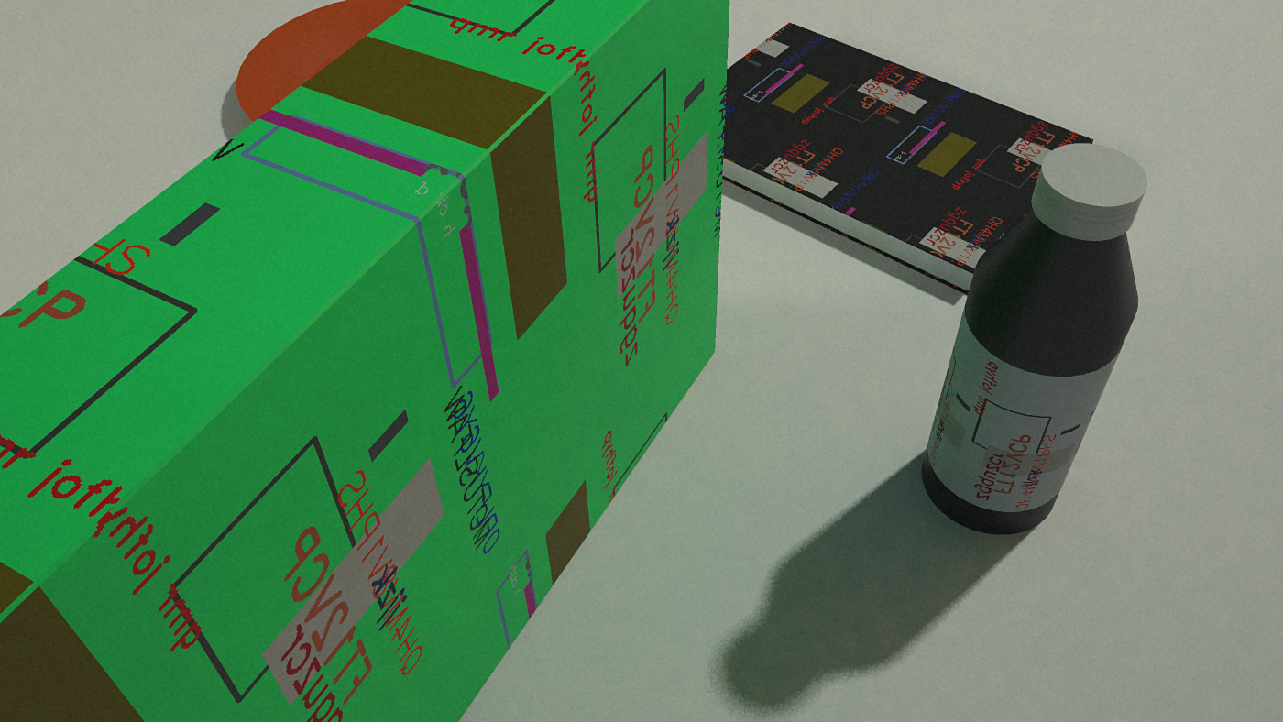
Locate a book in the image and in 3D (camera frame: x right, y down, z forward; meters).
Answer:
(882, 151), at (0.120, -0.105, 0.563)

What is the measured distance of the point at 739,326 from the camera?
50.2 centimetres

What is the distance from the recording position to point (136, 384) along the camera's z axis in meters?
0.220

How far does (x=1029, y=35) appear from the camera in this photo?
2.162 ft

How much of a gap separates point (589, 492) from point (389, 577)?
4.87 inches

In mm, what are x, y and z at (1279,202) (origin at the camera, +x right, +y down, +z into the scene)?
(313, -78, 553)

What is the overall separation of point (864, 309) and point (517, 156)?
0.264 meters

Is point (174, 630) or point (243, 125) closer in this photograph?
point (174, 630)

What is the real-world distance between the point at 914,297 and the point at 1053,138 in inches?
5.12

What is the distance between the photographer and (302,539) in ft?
0.841

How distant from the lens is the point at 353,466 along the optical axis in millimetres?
265

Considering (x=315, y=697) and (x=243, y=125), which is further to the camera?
(x=243, y=125)

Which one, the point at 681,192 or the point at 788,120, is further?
the point at 788,120

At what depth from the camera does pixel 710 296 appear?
45.9 centimetres

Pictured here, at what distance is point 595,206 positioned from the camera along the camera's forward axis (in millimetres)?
332

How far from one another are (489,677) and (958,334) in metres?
0.201

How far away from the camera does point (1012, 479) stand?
1.313 ft

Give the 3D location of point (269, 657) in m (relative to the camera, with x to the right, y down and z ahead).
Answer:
(-0.086, 0.069, 0.261)
